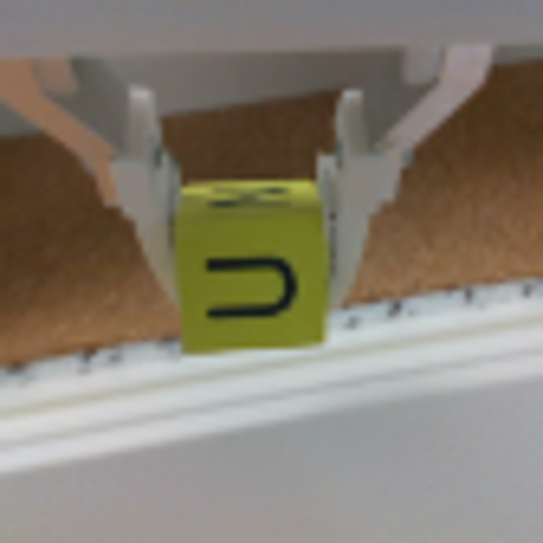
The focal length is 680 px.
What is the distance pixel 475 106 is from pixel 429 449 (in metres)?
0.257

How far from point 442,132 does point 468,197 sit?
0.255 ft

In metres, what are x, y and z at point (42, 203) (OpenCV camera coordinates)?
(-0.127, -0.037, 0.368)

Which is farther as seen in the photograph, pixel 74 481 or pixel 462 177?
pixel 462 177

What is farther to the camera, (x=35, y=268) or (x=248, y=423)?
(x=35, y=268)

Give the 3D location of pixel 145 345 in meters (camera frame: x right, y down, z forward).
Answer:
(-0.051, 0.029, 0.264)

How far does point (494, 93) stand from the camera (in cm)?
43.6

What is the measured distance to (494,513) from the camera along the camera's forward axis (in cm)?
21.1

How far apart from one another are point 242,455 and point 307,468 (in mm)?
23

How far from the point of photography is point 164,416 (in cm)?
24.7

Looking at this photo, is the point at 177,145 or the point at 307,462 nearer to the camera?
the point at 307,462

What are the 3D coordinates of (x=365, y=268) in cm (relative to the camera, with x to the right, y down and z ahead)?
(3.7, -0.2, 28.5)

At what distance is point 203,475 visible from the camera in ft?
0.755

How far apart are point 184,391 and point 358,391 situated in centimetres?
6.5

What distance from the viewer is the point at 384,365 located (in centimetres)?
25.6

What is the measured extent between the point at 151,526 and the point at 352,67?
0.364 m

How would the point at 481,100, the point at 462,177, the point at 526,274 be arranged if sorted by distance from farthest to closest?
the point at 481,100, the point at 462,177, the point at 526,274

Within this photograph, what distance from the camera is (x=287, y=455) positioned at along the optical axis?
0.233m

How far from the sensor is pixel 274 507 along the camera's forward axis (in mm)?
220

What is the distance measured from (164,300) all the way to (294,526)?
0.109 m

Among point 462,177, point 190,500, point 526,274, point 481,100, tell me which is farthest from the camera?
point 481,100

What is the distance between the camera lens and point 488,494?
0.711 ft

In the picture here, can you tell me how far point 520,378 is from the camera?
24.7cm
